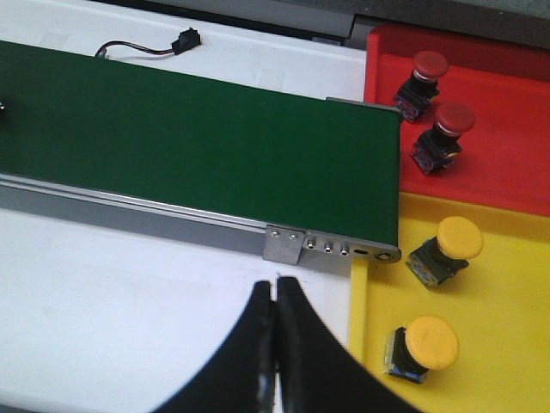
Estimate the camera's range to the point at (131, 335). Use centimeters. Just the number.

36.5

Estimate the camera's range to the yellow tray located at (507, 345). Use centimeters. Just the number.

37.9

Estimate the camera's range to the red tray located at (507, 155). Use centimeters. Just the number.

49.3

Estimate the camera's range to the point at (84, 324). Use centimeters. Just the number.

36.7

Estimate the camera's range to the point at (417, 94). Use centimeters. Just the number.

47.8

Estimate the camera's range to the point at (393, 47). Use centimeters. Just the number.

56.0

